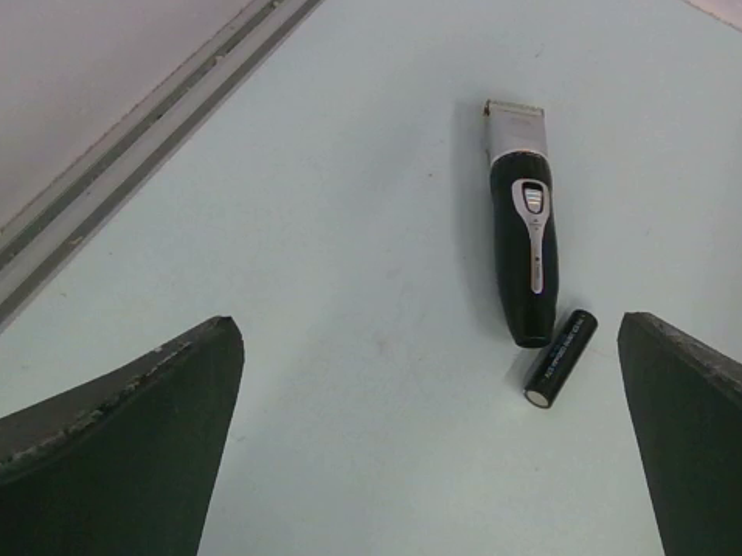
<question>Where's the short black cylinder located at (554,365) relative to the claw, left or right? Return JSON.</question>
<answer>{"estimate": "right"}</answer>
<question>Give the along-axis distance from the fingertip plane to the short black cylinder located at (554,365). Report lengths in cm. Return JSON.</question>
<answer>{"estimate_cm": 11.7}</answer>
